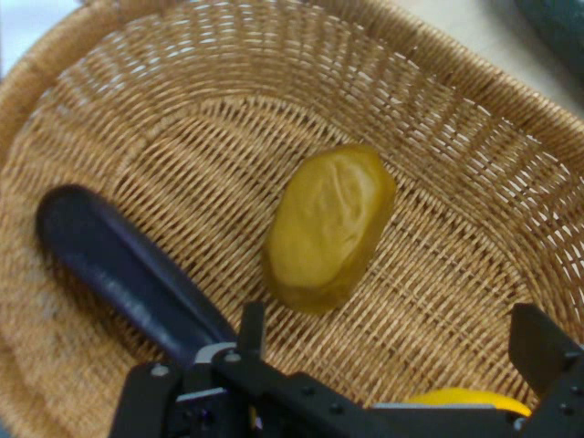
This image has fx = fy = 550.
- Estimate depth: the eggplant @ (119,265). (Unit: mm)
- Looking through the camera, the eggplant @ (119,265) is about 288 mm away.
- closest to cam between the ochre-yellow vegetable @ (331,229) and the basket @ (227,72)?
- In the depth comparison of the ochre-yellow vegetable @ (331,229) and the basket @ (227,72), the closer one is the ochre-yellow vegetable.
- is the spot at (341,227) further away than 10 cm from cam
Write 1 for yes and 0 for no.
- 1
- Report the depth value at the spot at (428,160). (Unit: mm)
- The camera sees the spot at (428,160) at a depth of 316 mm.
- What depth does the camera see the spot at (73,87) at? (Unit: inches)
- Looking through the camera, the spot at (73,87) is about 12.4 in away.
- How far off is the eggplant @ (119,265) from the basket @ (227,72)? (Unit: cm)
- In the real scene, the basket @ (227,72) and the eggplant @ (119,265) are separated by 13.7 cm, point to point.
